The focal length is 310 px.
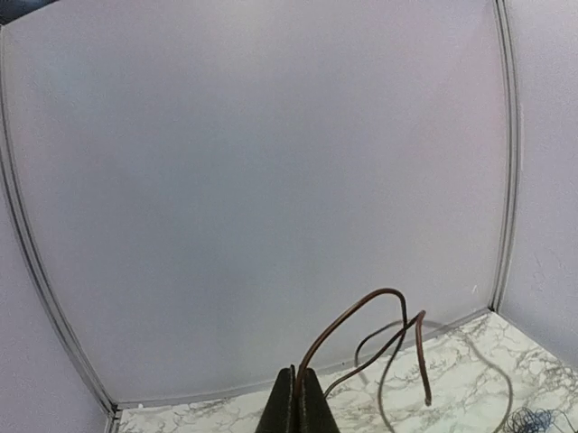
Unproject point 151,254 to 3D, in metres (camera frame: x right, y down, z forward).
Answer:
(-0.282, 0.064, 0.554)

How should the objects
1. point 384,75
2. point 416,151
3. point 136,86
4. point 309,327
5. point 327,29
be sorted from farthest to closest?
1. point 309,327
2. point 416,151
3. point 384,75
4. point 327,29
5. point 136,86

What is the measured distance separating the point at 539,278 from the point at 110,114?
1104 millimetres

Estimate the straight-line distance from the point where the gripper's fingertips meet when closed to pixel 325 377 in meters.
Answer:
0.69

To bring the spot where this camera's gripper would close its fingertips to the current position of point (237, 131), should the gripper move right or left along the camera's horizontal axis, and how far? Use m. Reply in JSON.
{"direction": "left", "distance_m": 0.104}

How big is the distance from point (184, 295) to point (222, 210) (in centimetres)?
19.8

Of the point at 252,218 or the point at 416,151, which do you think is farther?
the point at 416,151

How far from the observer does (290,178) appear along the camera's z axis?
577mm

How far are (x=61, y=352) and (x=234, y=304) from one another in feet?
1.46

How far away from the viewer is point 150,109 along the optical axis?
1.581 ft

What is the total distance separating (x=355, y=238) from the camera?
2.116 ft

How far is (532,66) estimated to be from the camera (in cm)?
55.0

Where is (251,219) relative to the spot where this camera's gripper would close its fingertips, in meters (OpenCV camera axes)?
(-0.084, -0.058, 0.489)

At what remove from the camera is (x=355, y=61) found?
1.771 ft

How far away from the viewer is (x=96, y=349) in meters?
0.58

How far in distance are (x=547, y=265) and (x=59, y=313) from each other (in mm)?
1230

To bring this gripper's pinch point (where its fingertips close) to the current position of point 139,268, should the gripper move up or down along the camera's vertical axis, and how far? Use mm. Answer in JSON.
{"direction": "down", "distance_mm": 39}

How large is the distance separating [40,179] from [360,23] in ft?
2.35

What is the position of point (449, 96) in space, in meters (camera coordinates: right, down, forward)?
(0.360, -0.292, 0.606)

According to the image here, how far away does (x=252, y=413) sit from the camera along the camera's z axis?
23.55 inches

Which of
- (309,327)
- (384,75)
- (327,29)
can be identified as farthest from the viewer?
(309,327)

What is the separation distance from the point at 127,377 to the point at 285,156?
0.65m

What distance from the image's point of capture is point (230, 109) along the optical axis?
51.7 centimetres

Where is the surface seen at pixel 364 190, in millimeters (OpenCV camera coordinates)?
(145, -66, 620)

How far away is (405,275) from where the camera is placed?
0.71 metres

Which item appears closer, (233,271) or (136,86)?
(136,86)

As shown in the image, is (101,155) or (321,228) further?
(321,228)
